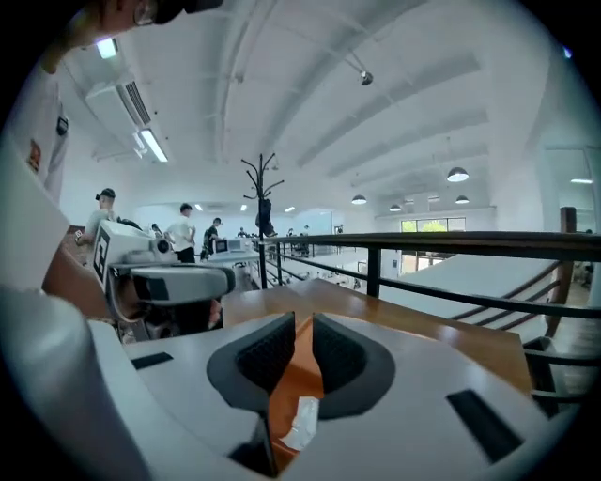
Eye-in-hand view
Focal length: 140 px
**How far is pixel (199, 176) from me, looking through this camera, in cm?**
415

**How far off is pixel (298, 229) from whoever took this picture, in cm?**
672

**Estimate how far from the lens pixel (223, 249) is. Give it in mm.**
2434

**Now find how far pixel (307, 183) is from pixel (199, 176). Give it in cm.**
433

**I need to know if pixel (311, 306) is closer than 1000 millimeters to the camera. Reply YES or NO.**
YES

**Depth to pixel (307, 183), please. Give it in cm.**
601

